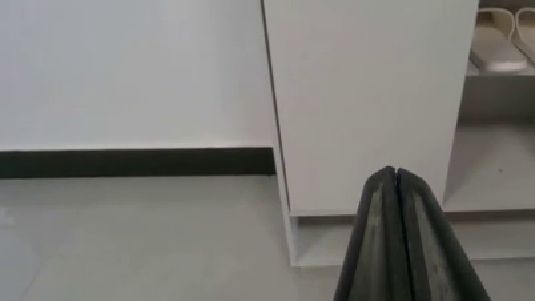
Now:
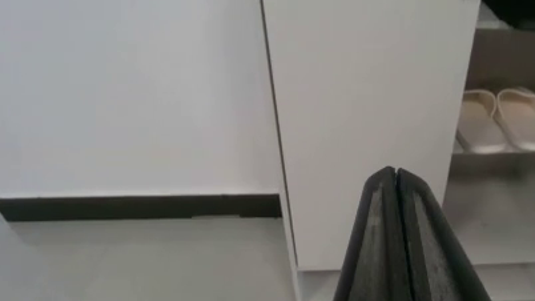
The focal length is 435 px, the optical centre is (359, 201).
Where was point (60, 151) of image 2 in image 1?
[30, 95]
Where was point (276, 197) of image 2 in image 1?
[269, 150]
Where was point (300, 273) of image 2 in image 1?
[293, 220]
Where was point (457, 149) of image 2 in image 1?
[471, 72]
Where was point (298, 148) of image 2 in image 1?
[288, 49]
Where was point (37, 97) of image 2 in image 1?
[1, 29]
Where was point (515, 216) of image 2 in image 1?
[533, 163]
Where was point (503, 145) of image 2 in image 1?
[524, 64]
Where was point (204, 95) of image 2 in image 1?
[187, 27]
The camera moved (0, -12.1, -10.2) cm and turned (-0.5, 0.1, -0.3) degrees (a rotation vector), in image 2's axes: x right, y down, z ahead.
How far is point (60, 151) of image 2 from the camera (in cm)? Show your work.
In image 1: (30, 95)
Lens distortion: small
Without the rotation = (30, 95) rotated by (0.5, -0.1, 0.3) degrees = (29, 89)
Shift in y = 89 − 151 = -62 px
Pixels from centre = 89 − 201 = -112 px
Depth = (focal length × move down − pixels from centre × move ahead) ÷ shift = (435 × (-12.1) − (-112) × (-10.2)) ÷ (-62) = (-5263.5 − 1142.4) ÷ (-62) = -6405.9 ÷ (-62) = 103.3 cm
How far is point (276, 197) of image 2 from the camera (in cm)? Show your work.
In image 1: (269, 150)
Lens distortion: small
Without the rotation = (269, 150) rotated by (0.5, -0.1, 0.3) degrees = (268, 146)
Shift in y = 146 − 197 = -51 px
Pixels from centre = 146 − 201 = -55 px
Depth = (focal length × move down − pixels from centre × move ahead) ÷ shift = (435 × (-12.1) − (-55) × (-10.2)) ÷ (-51) = (-5263.5 − 561) ÷ (-51) = -5824.5 ÷ (-51) = 114.2 cm
